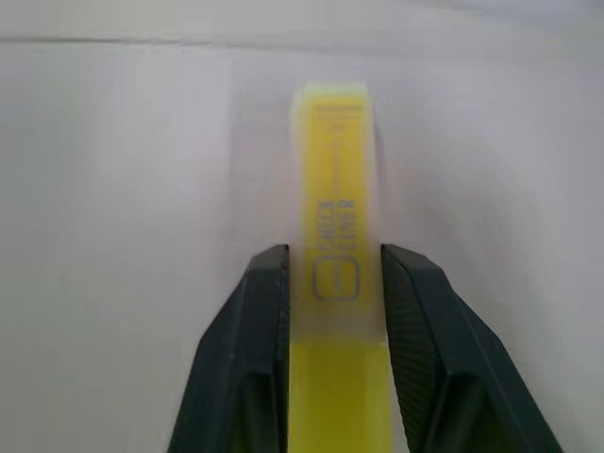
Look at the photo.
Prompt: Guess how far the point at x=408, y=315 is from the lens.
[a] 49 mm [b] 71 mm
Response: [b] 71 mm

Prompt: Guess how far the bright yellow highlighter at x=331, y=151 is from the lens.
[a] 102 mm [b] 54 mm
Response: [a] 102 mm

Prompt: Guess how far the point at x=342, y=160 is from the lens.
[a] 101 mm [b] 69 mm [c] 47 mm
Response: [a] 101 mm

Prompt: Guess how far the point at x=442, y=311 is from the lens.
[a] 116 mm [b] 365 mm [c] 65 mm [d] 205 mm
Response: [c] 65 mm

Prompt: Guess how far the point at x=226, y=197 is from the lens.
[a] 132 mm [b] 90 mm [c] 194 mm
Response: [a] 132 mm

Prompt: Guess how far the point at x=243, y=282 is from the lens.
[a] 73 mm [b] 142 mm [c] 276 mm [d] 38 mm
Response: [a] 73 mm

